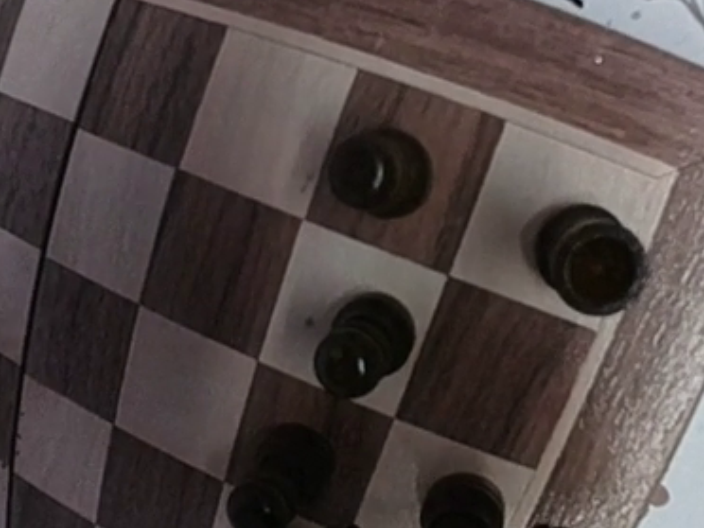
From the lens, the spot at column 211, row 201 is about 13 centimetres away.
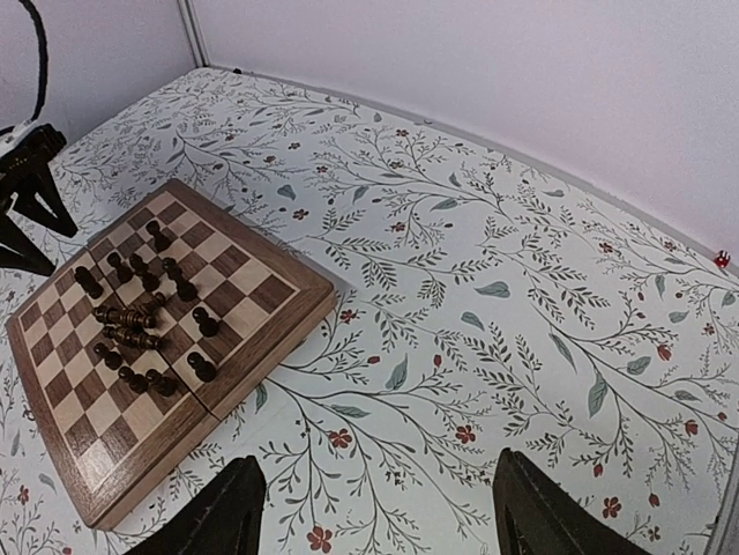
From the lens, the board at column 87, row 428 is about 25 centimetres away.
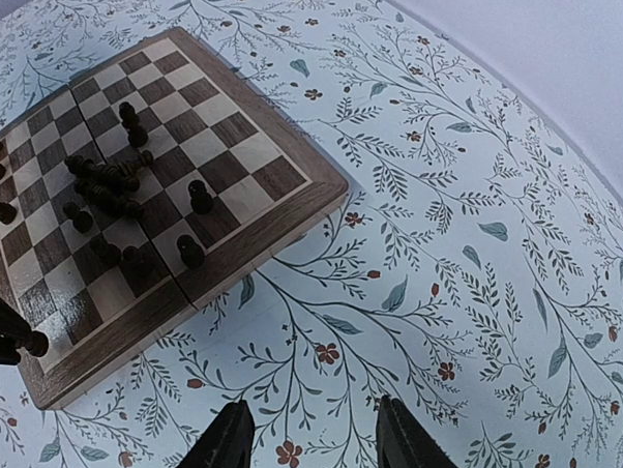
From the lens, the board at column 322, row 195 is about 26 centimetres away.
